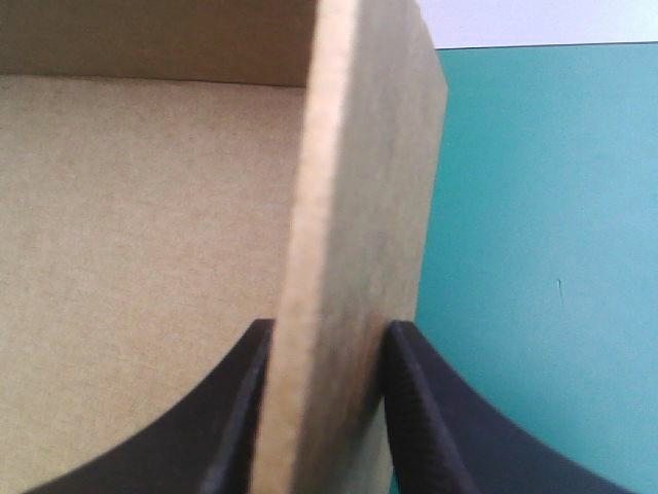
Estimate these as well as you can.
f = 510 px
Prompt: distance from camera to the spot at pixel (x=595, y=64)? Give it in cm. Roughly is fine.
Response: 42

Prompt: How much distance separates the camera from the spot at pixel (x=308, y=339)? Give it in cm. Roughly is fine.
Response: 7

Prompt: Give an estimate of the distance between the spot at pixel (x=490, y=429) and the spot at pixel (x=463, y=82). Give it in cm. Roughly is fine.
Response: 44

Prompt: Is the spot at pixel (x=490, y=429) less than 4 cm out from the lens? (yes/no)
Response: no

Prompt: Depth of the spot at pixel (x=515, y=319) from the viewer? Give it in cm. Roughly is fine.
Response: 36

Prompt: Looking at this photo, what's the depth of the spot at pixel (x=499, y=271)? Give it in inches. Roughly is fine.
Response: 15

